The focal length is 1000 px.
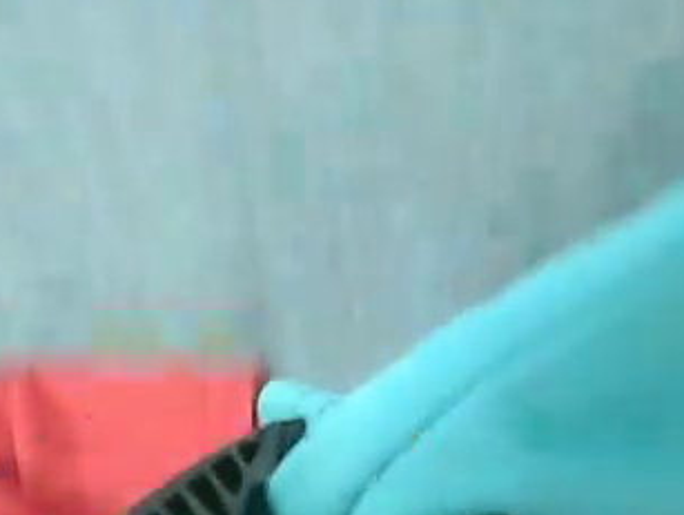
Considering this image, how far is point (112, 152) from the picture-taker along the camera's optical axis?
1.278ft

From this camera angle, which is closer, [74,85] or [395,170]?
[395,170]

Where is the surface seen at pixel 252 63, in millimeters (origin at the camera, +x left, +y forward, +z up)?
(34, 389, 75)

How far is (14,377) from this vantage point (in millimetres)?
356

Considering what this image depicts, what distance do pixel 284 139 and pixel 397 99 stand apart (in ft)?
0.147

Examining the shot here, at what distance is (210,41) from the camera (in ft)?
1.300

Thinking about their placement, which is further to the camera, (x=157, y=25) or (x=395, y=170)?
(x=157, y=25)

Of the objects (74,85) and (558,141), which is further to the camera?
(74,85)

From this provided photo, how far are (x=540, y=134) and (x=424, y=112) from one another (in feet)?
0.141

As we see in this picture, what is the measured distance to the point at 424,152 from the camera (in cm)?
36.4

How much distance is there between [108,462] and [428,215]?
0.457 feet

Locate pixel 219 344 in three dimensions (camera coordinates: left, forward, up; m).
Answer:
(0.043, 0.356, -0.031)

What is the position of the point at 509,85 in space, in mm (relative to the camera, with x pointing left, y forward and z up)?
(-61, 365, 62)

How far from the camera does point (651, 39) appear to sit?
36.0 cm

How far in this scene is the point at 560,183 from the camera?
1.148 feet

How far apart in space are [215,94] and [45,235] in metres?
0.083

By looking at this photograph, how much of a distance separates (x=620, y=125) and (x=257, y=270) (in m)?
0.139

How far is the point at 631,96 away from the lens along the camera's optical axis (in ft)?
1.164

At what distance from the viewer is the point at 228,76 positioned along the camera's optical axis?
39.0 cm

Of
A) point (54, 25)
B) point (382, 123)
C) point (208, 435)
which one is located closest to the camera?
point (208, 435)

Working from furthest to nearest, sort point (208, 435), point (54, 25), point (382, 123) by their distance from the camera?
point (54, 25) > point (382, 123) > point (208, 435)

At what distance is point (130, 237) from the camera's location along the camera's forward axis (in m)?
0.376

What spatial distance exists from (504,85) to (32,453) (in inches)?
8.25
